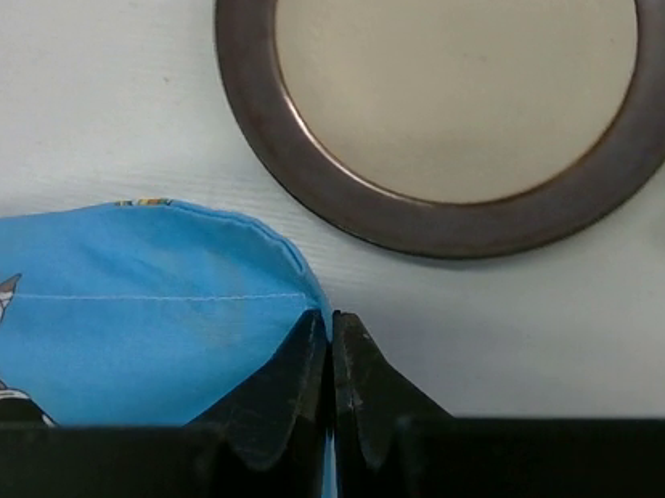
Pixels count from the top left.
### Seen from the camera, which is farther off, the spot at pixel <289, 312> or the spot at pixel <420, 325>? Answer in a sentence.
Looking at the spot at pixel <289, 312> and the spot at pixel <420, 325>, the one further back is the spot at pixel <420, 325>.

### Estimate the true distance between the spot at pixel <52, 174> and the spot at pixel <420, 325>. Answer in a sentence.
Taking depth into account, the spot at pixel <52, 174> and the spot at pixel <420, 325> are 193 mm apart.

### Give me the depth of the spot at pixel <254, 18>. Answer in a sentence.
From the viewpoint of this photo, the spot at pixel <254, 18> is 292 mm away.

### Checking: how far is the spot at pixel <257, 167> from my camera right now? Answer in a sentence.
The distance between the camera and the spot at pixel <257, 167> comes out to 308 mm.

